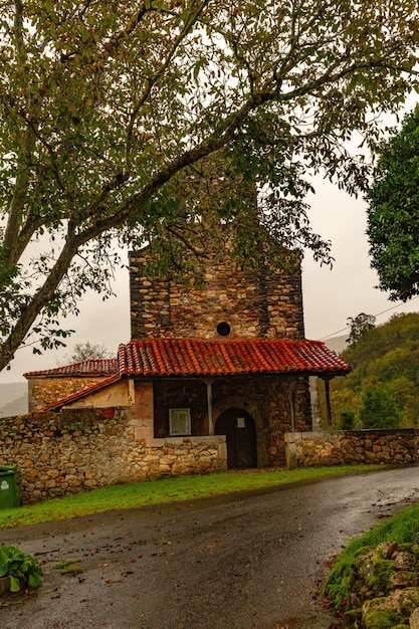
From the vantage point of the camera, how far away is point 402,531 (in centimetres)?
548

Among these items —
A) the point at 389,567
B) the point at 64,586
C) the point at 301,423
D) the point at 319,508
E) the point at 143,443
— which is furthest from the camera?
the point at 301,423

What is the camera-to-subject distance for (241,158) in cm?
768

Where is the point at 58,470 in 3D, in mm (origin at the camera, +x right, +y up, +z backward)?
(-4033, -4181, -14641)

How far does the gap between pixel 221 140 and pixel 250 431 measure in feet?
41.0

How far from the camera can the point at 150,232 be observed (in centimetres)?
923

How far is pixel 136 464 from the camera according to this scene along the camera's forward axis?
596 inches

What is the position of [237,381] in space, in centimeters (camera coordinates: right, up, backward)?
(93, -221, -1806)

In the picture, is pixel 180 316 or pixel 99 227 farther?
pixel 180 316

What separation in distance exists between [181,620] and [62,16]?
793 cm

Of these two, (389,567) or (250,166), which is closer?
(389,567)

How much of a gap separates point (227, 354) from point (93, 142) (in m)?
10.7

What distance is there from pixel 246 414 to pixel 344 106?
12053 mm

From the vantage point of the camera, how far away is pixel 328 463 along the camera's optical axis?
1572 centimetres

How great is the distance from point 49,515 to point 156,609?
704 cm

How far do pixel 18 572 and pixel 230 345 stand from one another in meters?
12.2

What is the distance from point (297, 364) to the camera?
666 inches

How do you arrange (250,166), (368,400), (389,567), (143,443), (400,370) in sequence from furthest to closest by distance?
(400,370)
(368,400)
(143,443)
(250,166)
(389,567)

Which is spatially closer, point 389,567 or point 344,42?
point 389,567

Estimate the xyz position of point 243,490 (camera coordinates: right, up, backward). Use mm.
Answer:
(787, -4062, -12602)

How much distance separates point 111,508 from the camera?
11789mm

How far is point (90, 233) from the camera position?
7.41 metres

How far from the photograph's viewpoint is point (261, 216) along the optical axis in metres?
9.63
